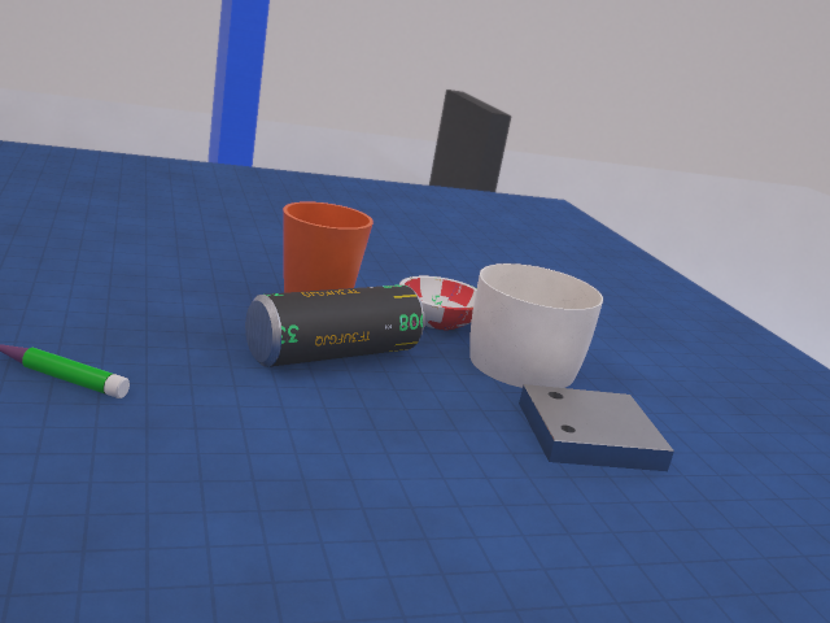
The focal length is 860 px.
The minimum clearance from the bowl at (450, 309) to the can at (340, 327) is 2.6 cm.
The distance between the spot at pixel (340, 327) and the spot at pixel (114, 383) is 16.5 cm.
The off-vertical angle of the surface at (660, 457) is 0 degrees.
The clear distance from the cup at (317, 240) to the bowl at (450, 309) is 4.4 cm.
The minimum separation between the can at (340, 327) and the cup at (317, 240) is 1.6 cm.
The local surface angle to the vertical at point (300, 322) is 34 degrees.
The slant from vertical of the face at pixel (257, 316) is 0 degrees.
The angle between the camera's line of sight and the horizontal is 21 degrees.
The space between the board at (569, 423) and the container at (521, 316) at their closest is 2.3 cm.
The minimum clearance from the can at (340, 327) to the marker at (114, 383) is 9.9 cm.
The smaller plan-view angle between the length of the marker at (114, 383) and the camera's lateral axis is 18 degrees.
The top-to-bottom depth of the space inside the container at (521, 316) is 7.0 cm.
